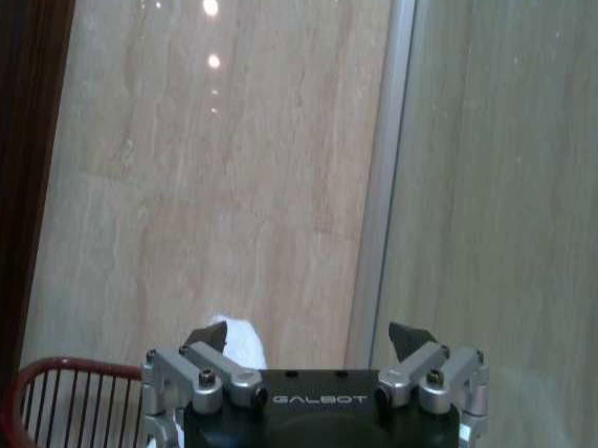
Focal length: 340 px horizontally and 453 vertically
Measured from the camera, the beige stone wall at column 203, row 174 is 21.6in away.
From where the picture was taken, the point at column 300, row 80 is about 23.2in away.
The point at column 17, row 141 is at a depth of 18.4in.
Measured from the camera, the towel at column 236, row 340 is 17.0in away.
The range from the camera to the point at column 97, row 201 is 20.0in.
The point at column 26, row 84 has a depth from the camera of 18.5in.
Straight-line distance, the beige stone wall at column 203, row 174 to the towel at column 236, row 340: 8.7in.
